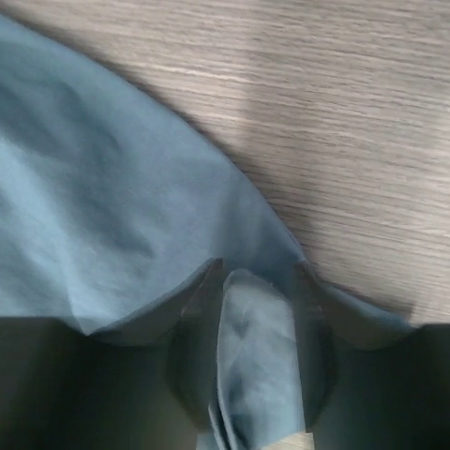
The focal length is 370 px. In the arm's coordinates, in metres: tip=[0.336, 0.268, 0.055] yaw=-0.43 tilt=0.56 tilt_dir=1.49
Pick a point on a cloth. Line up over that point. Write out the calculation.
Cloth: at (97, 202)
Where the gripper would land: (267, 244)
Offset right in the image ≈ -0.080 m
Offset up in the image ≈ 0.018 m
Image right, in the arm's axes = (cos(yaw), sin(yaw)) = (cos(-0.43), sin(-0.43)) = (0.909, -0.417)
Image up, in the arm's axes = (-sin(yaw), cos(yaw)) = (0.417, 0.909)
Move = offset right × image right + offset up × image up = -0.080 × (0.909, -0.417) + 0.018 × (0.417, 0.909) = (-0.065, 0.050) m
New position = tip + move = (0.336, 0.268) + (-0.065, 0.050) = (0.271, 0.318) m
Distance to move = √((-0.065)² + 0.050²) = 0.082 m
Already lined up (within 0.02 m)? 0.082 ≥ 0.02, so no
